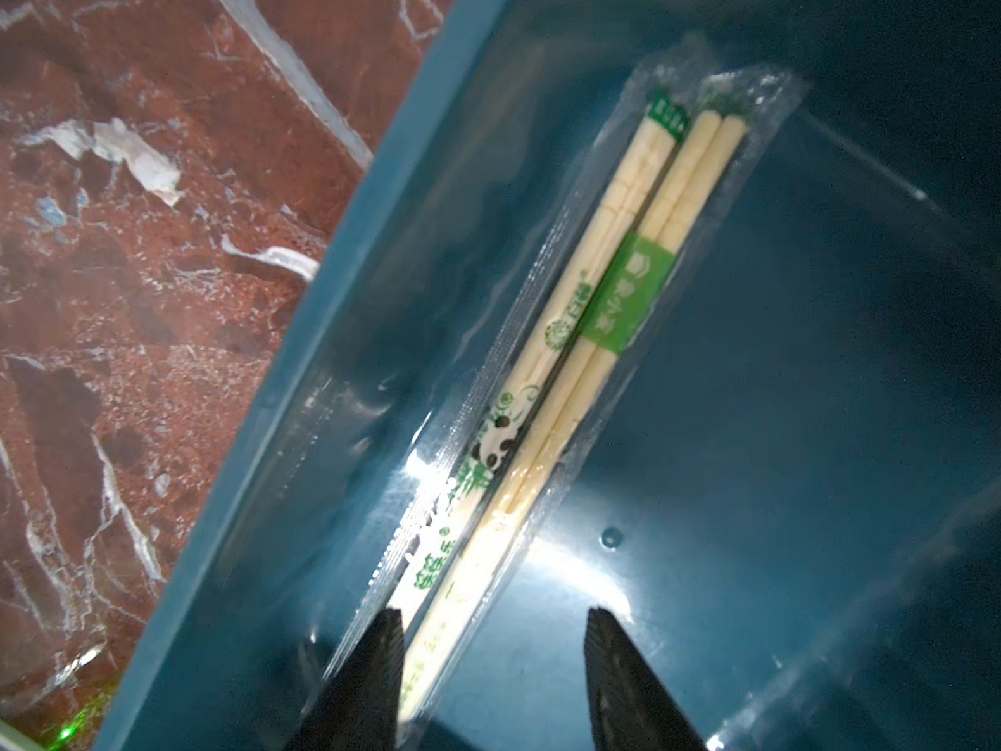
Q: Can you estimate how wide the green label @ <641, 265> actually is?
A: roughly 0.5 inches
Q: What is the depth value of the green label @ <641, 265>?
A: roughly 4.1 inches
